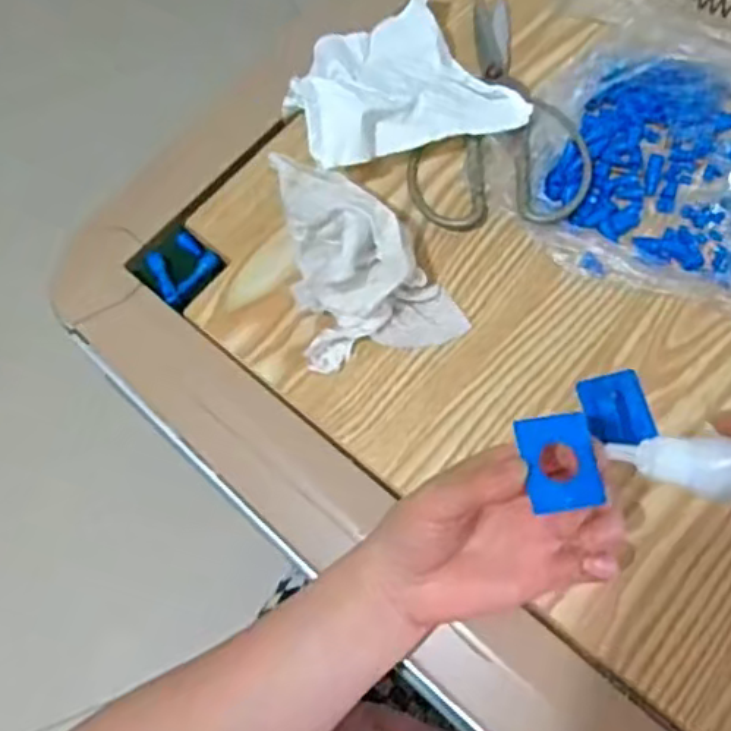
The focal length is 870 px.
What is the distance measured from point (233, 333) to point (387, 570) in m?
0.175

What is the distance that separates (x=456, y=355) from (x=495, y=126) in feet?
0.469

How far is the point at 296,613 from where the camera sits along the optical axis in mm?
427

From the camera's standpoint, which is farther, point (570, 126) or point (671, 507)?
point (570, 126)

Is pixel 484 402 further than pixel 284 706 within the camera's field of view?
Yes

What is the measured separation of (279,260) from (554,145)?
183mm

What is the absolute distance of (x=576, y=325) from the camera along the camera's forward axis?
49.2cm

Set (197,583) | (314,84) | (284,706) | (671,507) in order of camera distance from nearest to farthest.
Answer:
(284,706)
(671,507)
(314,84)
(197,583)

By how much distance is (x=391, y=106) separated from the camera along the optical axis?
0.526 meters

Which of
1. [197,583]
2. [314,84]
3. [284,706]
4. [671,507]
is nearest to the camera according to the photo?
[284,706]

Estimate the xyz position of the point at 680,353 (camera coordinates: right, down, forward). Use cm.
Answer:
(17.9, -0.7, 48.2)

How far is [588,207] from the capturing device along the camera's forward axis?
51.1cm

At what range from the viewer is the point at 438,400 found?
485 mm

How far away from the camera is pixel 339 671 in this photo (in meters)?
0.410

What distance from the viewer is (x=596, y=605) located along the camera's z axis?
1.427 ft

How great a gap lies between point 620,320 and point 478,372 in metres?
0.088

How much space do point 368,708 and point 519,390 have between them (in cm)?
26.4

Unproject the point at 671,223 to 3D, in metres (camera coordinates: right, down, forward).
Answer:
(0.184, -0.086, 0.510)

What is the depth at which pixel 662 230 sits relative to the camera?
20.02 inches

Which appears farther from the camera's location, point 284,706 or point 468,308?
point 468,308

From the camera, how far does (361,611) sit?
0.413 m

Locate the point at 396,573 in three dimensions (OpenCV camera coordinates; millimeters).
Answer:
(15, 97, 408)

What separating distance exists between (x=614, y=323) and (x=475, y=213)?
10.8 centimetres
